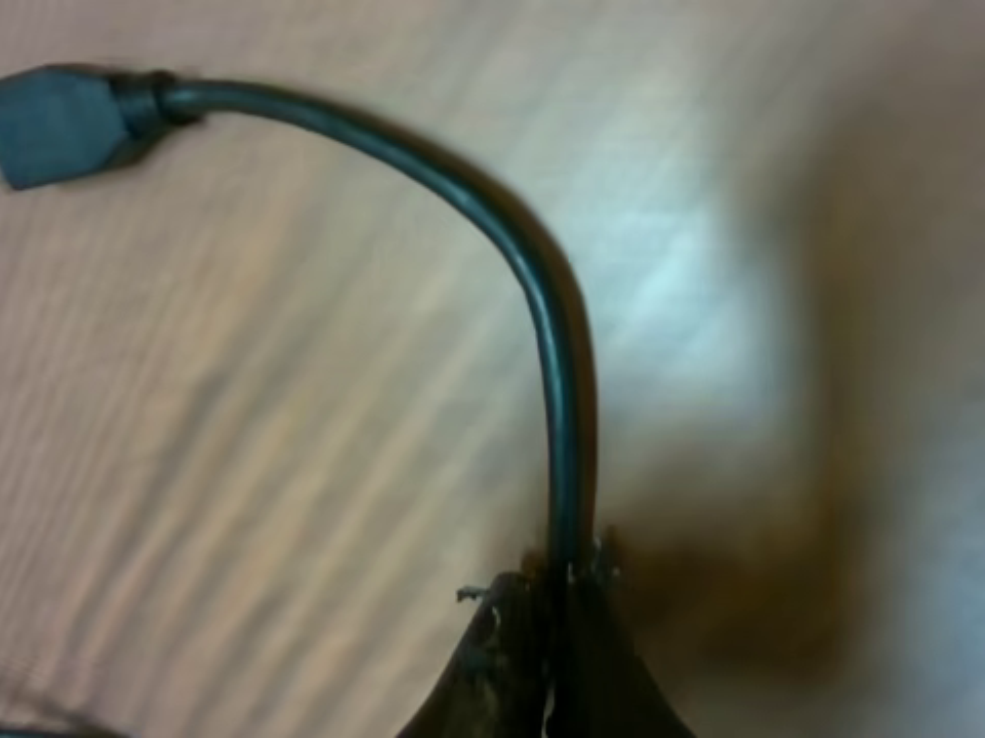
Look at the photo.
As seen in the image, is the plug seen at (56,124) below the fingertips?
No.
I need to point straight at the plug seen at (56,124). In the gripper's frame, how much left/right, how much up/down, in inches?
The gripper should go 3.1 inches left and 2.5 inches up.
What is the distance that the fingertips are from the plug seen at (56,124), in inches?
I estimate 4.3 inches.
